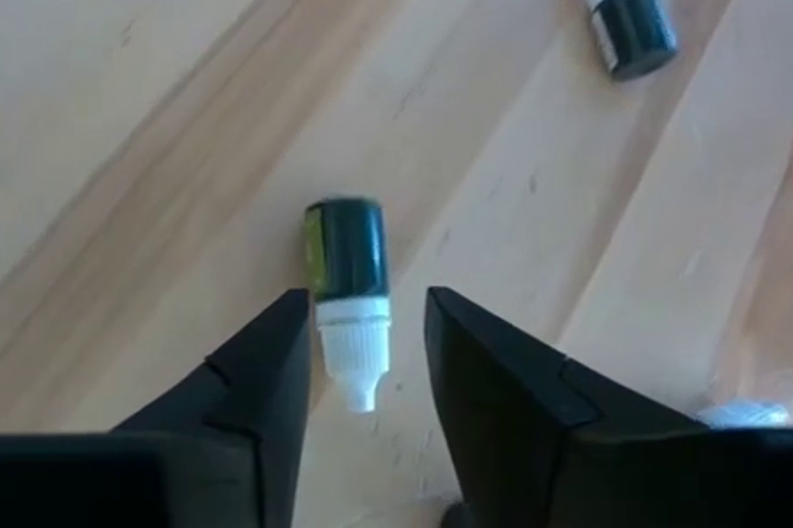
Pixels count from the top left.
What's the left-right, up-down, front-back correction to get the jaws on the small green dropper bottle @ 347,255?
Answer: Move the gripper 0.6 cm to the left, 0.3 cm up and 2.3 cm forward.
